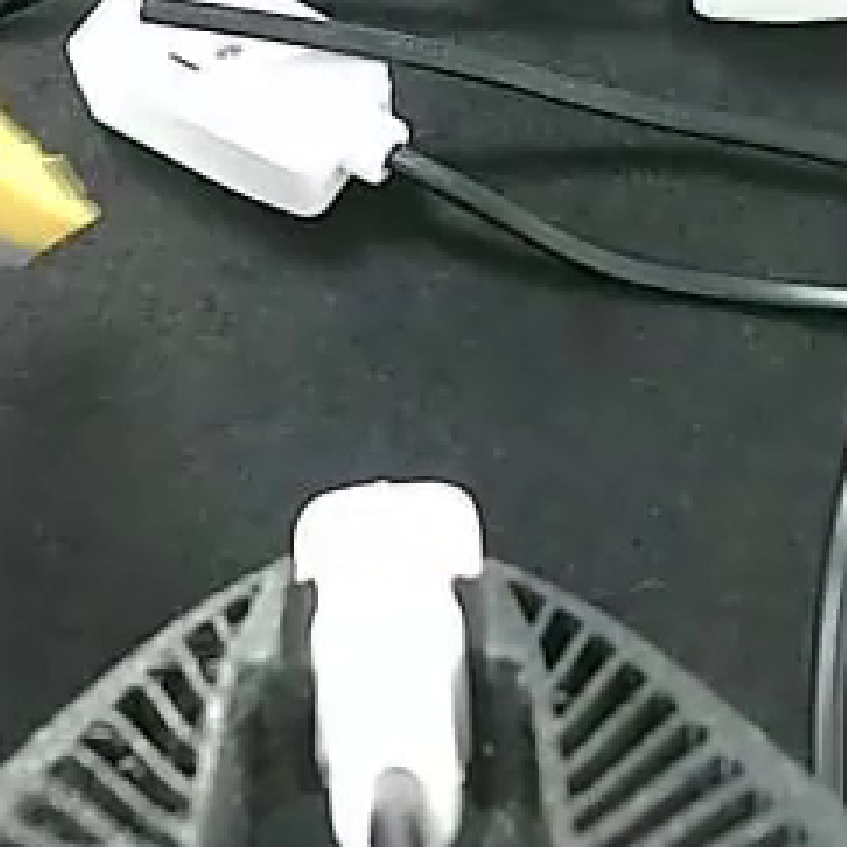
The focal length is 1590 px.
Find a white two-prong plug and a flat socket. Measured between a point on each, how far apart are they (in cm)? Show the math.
White two-prong plug: pixel (390, 705), depth ~ 12.3 cm
Flat socket: pixel (239, 85), depth ~ 26.2 cm
Difference across the image ~ 8.3 cm
Depth difference = 26.2 - 12.3 = 13.9 cm
Straight-line distance = sqrt(difference across the image**2 + depth difference**2) = sqrt(8.3**2 + 13.9**2) = 16.2 cm
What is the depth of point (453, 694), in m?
0.125
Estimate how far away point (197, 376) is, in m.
0.262
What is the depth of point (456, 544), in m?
0.137
